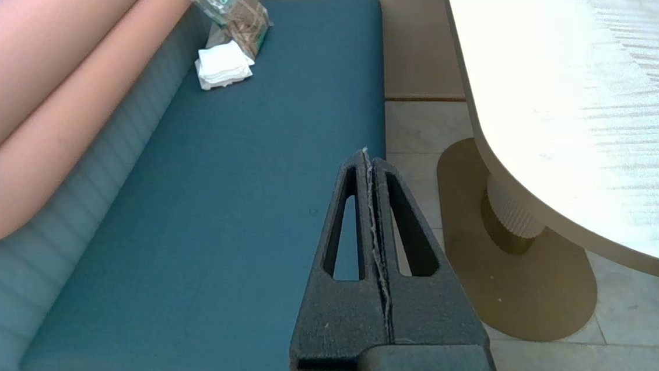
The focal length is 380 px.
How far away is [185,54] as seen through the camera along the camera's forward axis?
3.466 feet

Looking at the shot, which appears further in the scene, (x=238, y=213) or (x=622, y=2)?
(x=238, y=213)

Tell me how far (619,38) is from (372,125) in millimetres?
476

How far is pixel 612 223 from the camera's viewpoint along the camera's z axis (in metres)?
0.292

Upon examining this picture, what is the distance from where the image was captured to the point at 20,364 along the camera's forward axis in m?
0.581

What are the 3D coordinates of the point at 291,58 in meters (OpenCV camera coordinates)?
(-0.105, -0.357, 1.065)

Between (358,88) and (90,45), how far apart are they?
56.9 cm

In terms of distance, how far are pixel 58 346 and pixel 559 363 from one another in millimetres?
1059

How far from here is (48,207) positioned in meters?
0.644

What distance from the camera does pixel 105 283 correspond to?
640 millimetres

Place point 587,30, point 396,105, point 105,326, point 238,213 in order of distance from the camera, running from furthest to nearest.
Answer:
1. point 396,105
2. point 238,213
3. point 105,326
4. point 587,30

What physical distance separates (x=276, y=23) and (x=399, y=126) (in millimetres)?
643

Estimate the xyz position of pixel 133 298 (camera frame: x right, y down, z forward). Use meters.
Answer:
(-0.319, 0.184, 0.619)

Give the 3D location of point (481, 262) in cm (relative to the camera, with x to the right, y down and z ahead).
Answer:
(44.1, 22.4, 109.9)

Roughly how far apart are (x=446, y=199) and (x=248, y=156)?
2.367 feet

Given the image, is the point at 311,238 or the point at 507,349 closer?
the point at 311,238

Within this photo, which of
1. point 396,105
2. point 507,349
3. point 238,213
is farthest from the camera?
point 396,105

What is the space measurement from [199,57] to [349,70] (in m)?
0.461

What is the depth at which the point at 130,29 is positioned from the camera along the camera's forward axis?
734 mm

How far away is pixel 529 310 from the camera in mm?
1004

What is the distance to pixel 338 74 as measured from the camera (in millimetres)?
995

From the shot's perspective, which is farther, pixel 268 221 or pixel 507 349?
pixel 507 349

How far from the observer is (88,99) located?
631 mm
